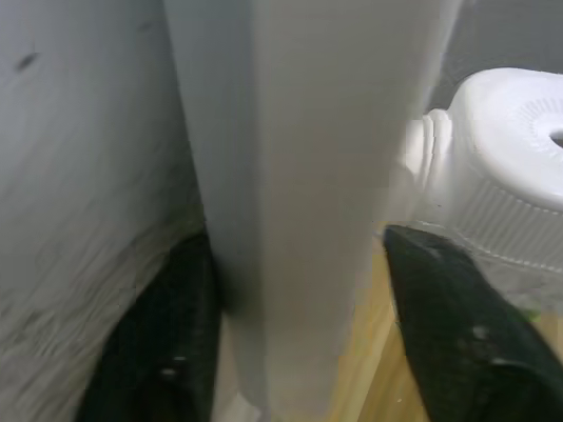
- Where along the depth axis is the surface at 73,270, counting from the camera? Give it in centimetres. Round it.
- 8cm
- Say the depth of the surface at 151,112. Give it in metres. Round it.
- 0.07m
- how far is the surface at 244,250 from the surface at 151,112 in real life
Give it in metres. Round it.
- 0.03m
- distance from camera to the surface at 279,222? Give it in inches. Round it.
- 3in
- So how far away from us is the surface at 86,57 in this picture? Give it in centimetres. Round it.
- 6cm
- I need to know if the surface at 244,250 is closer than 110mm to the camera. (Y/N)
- Y
